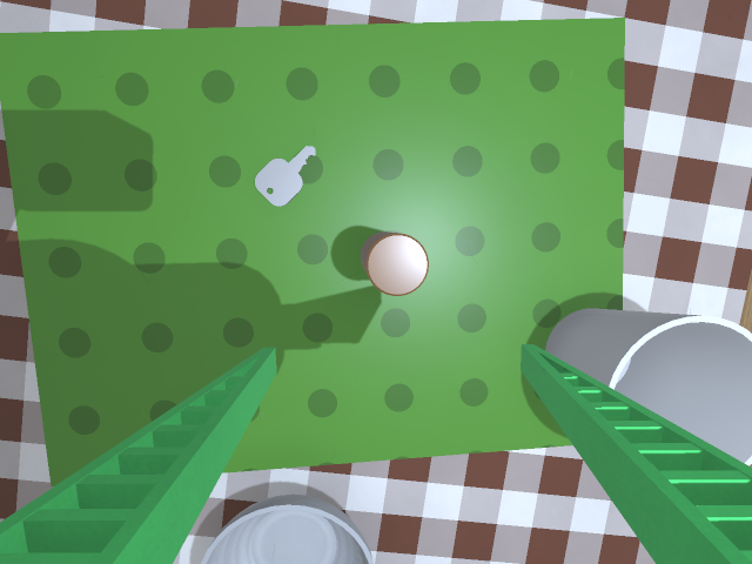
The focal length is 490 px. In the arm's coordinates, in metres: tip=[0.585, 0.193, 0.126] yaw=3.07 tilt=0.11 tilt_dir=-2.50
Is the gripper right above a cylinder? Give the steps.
Cylinder: at (395, 262)
Going straight down, the gripper lands at: (368, 289)
Gap right in the picture ~ 0.009 m
Gap up in the picture ~ 0.023 m
Picture right, in the arm's axes = (cos(yaw), sin(yaw)) = (cos(3.07), sin(3.07)) = (-0.997, 0.072)
Picture up, in the arm's axes = (-sin(yaw), cos(yaw)) = (-0.072, -0.997)
Move = gap right * picture right + gap up * picture up = 0.009 * (-0.997, 0.072) + 0.023 * (-0.072, -0.997) = (-0.011, -0.022) m
Goal = tip + move = (0.585, 0.193) + (-0.011, -0.022) = (0.574, 0.171) m
Length of the move = sqrt((-0.011)**2 + (-0.022)**2) = 0.025 m
Lined up (within 0.02 m)? 0.025 >= 0.02, so no
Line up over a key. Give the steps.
Key: at (283, 178)
Going straight down, the gripper lands at: (368, 289)
Gap right in the picture ~ -0.051 m
Gap up in the picture ~ 0.072 m
Picture right, in the arm's axes = (cos(yaw), sin(yaw)) = (cos(3.07), sin(3.07)) = (-0.997, 0.072)
Picture up, in the arm's axes = (-sin(yaw), cos(yaw)) = (-0.072, -0.997)
Move = gap right * picture right + gap up * picture up = -0.051 * (-0.997, 0.072) + 0.072 * (-0.072, -0.997) = (0.046, -0.075) m
Goal = tip + move = (0.585, 0.193) + (0.046, -0.075) = (0.631, 0.118) m
Length of the move = sqrt(0.046**2 + (-0.075)**2) = 0.088 m
Lined up before moving (within 0.02 m)? 0.088 >= 0.02, so no
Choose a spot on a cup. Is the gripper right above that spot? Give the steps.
Cup: at (669, 368)
Going straight down, the gripper lands at: (368, 289)
Gap right in the picture ~ 0.180 m
Gap up in the picture ~ -0.049 m
Picture right, in the arm's axes = (cos(yaw), sin(yaw)) = (cos(3.07), sin(3.07)) = (-0.997, 0.072)
Picture up, in the arm's axes = (-sin(yaw), cos(yaw)) = (-0.072, -0.997)
Move = gap right * picture right + gap up * picture up = 0.180 * (-0.997, 0.072) + (-0.049) * (-0.072, -0.997) = (-0.176, 0.062) m
Goal = tip + move = (0.585, 0.193) + (-0.176, 0.062) = (0.409, 0.255) m
Length of the move = sqrt((-0.176)**2 + 0.062**2) = 0.187 m
Lined up (within 0.02 m)? 0.187 >= 0.02, so no
